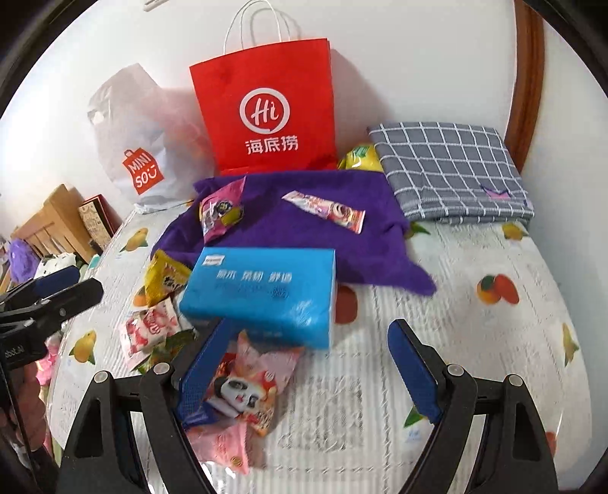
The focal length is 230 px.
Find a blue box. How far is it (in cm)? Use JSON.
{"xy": [277, 292], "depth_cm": 20.8}
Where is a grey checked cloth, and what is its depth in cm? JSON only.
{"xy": [446, 172], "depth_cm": 36.0}
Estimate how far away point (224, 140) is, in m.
0.366
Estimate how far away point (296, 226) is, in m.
0.349
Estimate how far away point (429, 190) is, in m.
0.332
